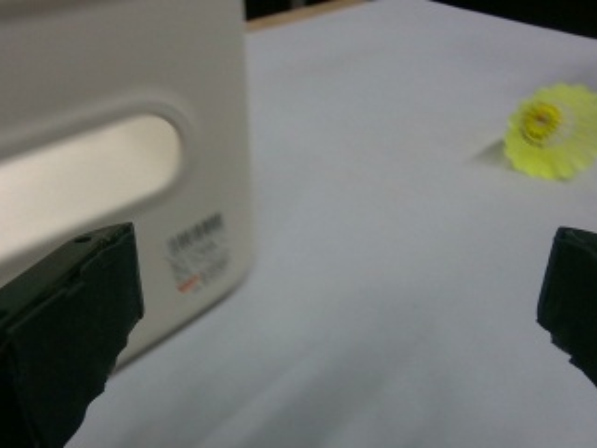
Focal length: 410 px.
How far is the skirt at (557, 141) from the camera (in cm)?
29.2
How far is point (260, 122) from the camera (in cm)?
34.3
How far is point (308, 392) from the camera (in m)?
0.175
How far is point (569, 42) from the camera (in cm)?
51.3
